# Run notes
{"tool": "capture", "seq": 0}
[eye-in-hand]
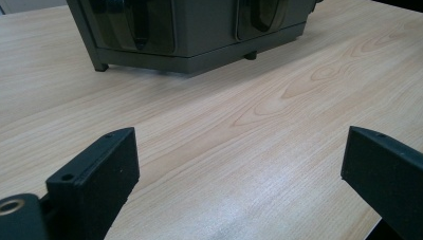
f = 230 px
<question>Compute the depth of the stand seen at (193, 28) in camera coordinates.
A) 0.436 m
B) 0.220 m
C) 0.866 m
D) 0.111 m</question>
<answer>B</answer>
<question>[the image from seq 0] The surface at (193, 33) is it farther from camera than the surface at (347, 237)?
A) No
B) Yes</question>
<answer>B</answer>
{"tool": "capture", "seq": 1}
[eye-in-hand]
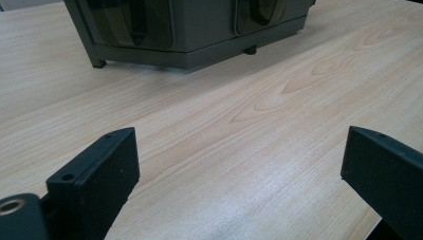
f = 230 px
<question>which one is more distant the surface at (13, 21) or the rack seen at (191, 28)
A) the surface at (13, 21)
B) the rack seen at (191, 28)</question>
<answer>A</answer>
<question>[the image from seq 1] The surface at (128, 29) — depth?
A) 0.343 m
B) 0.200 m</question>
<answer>B</answer>
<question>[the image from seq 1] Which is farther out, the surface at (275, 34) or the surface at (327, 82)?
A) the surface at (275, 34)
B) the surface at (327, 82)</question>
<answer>A</answer>
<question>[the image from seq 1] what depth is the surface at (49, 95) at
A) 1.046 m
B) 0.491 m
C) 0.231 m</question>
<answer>C</answer>
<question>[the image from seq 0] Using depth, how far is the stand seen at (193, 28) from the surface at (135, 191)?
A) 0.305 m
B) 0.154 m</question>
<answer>B</answer>
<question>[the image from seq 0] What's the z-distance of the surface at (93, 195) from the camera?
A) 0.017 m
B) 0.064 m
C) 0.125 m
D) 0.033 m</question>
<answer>B</answer>
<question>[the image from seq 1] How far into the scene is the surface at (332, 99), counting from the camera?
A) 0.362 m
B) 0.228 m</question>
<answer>B</answer>
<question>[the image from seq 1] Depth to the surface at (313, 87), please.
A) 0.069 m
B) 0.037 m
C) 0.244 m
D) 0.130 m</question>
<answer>C</answer>
